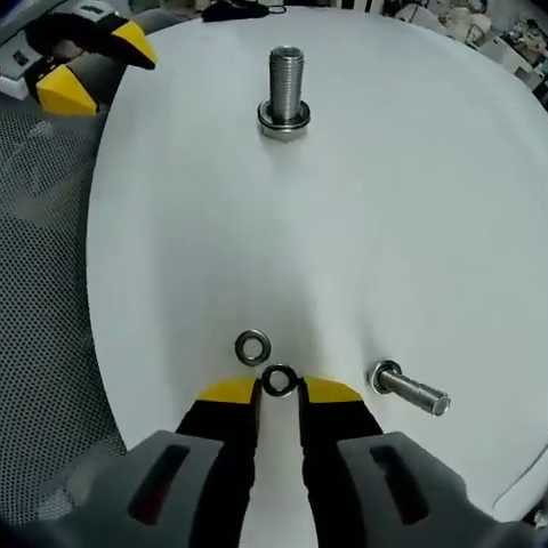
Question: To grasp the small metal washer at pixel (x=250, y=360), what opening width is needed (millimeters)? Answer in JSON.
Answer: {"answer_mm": 20}

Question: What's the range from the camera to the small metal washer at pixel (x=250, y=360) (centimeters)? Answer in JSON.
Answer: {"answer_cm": 12.5}

